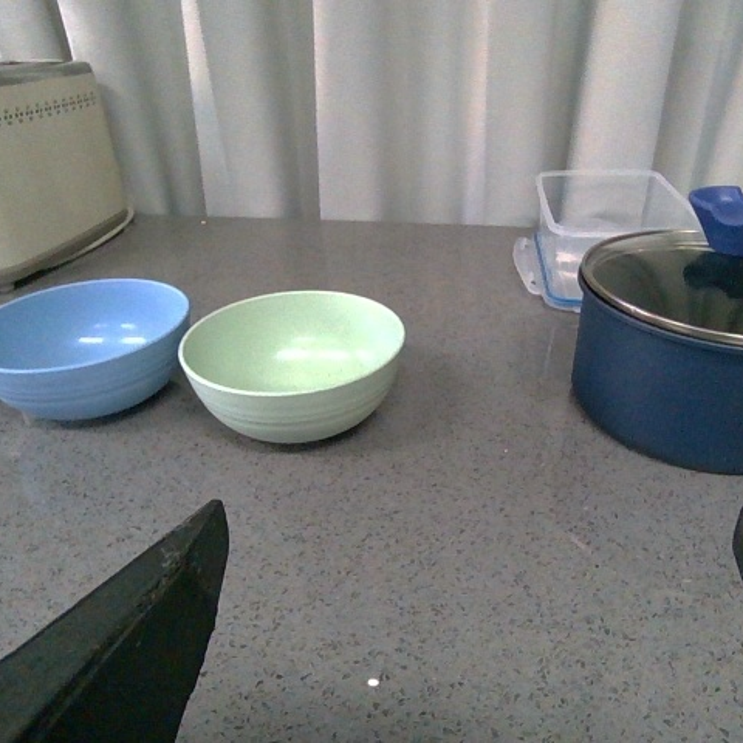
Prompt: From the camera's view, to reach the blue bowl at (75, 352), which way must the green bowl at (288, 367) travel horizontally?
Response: left

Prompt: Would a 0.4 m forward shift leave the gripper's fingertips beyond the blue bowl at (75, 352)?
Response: yes

